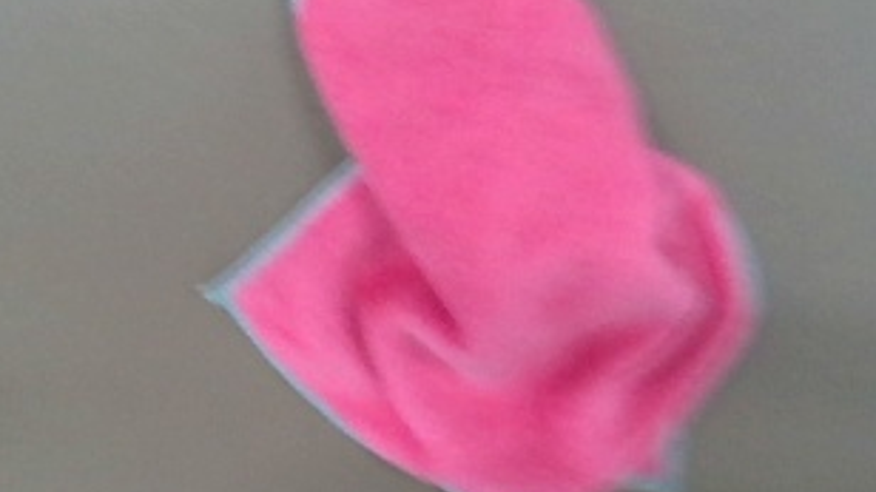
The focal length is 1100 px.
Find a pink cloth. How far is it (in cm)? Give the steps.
Position in the image: (507, 300)
Endpoints: (318, 188), (755, 316)
Span in pixels = sqrt((755 - 318)^2 + (316 - 188)^2) = 455 px
Real span ≈ 17.2 cm
Depth = focal length * real span / span in pixels = 1100 * 17.2 / 455 = 41.6 cm
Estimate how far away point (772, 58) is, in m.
0.405
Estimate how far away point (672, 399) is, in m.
0.420
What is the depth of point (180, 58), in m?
0.411
